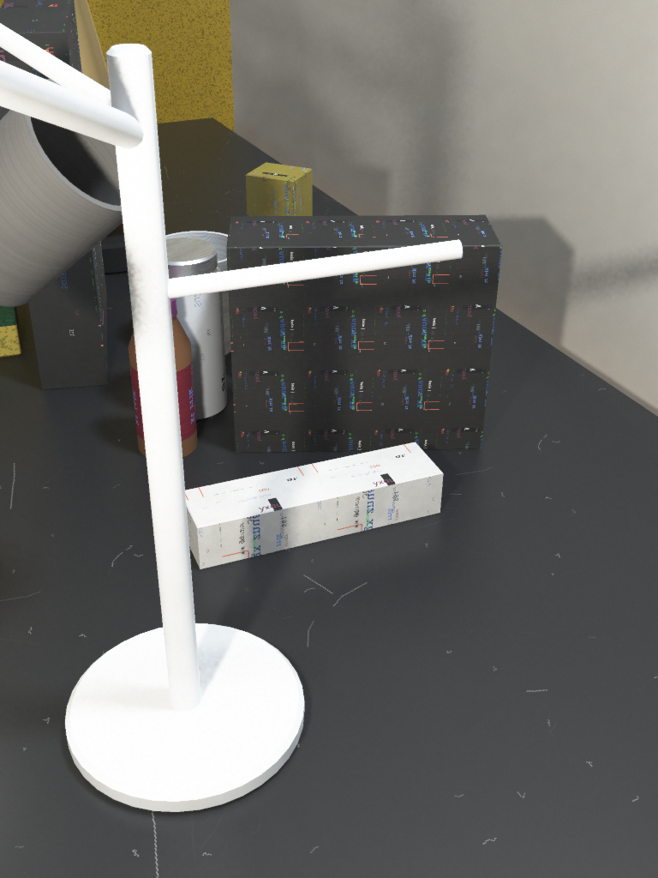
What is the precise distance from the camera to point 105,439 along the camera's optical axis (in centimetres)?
82.2

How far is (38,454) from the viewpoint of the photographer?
0.802 m

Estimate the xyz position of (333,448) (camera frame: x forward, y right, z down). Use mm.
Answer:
(808, 4, 7)

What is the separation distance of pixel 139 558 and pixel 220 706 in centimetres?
16.3

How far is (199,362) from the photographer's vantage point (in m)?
0.813

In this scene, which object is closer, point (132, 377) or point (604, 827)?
point (604, 827)

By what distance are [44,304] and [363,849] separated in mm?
534

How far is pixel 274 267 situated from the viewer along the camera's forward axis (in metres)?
0.442

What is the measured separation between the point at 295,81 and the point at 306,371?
2.737 ft

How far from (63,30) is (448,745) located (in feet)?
1.862

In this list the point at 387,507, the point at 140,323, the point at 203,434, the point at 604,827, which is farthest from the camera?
the point at 203,434

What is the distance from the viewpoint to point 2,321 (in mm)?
925

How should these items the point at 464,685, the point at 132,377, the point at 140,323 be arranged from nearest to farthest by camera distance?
the point at 140,323 → the point at 464,685 → the point at 132,377

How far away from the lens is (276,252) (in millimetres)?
721

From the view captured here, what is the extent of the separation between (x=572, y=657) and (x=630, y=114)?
0.495 m

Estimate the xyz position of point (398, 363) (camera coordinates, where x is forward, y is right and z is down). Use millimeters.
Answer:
(771, 53, -57)

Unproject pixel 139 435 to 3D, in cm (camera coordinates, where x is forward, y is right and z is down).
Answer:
(79.7, -14.8, -0.2)

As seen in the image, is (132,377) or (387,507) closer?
(387,507)

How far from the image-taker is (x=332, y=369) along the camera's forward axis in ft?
2.530

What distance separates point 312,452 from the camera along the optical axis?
31.85 inches

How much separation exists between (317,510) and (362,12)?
79.4 cm

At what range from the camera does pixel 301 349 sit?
2.497 feet
